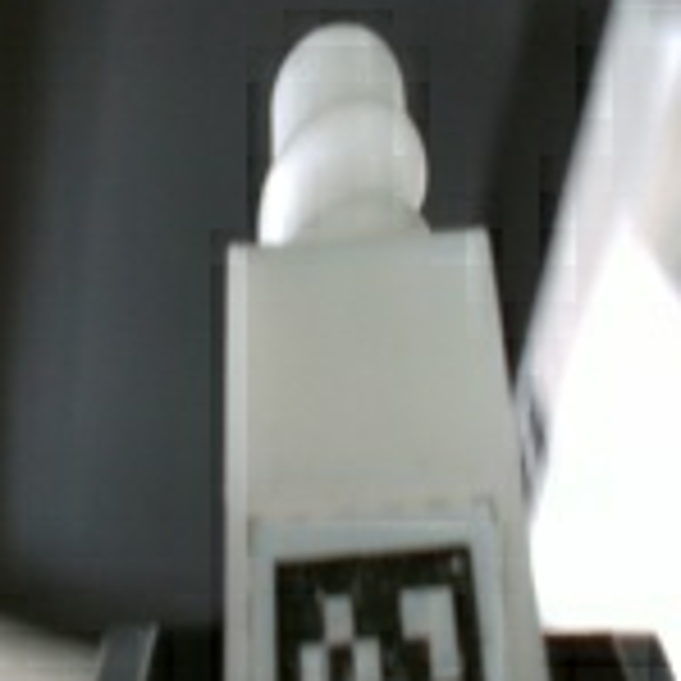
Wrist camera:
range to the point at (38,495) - 220 millimeters
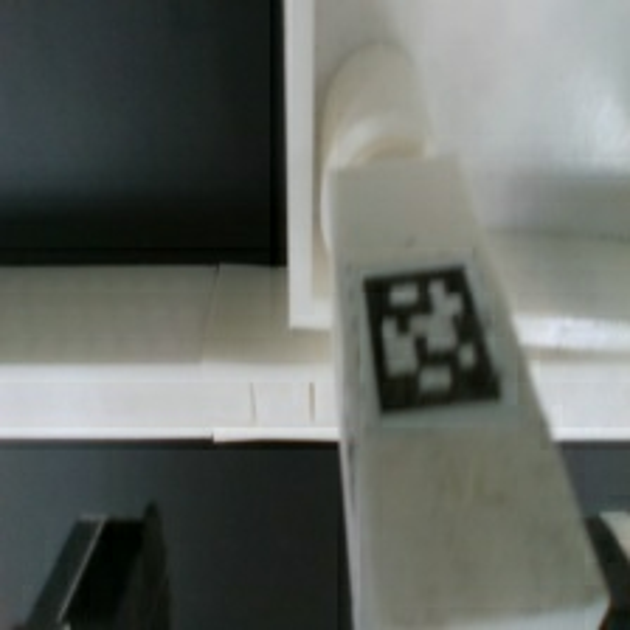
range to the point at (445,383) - 78 millimeters
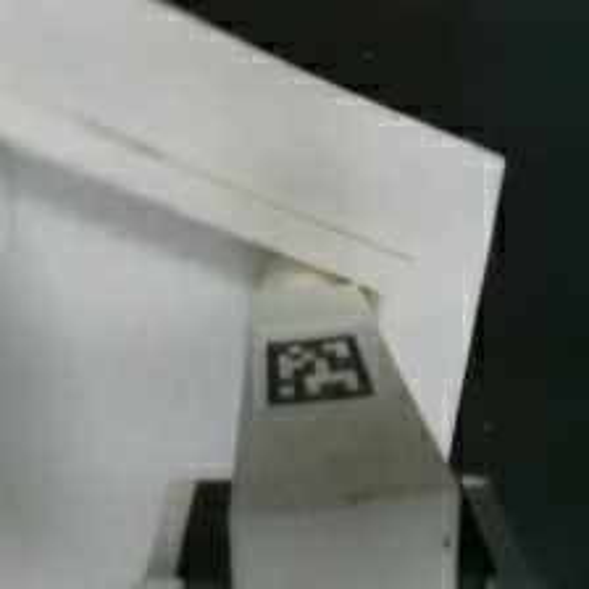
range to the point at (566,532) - 163 millimeters
